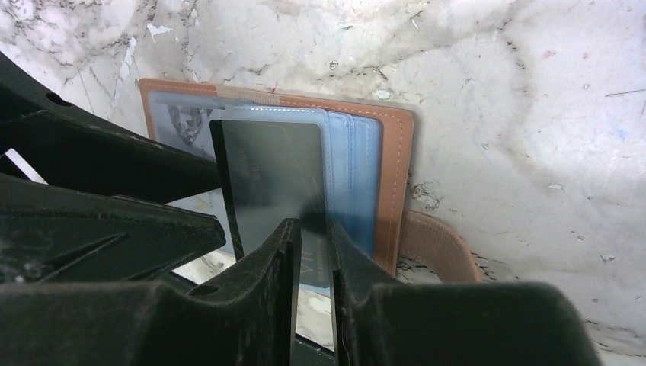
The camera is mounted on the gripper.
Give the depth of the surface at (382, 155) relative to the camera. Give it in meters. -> 0.126
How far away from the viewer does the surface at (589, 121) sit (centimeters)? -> 9.6
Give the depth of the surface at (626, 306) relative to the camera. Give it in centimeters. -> 10.9
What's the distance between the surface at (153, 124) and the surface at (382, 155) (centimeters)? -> 13.6
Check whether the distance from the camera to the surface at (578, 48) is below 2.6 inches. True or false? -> False
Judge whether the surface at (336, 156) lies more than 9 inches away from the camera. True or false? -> False
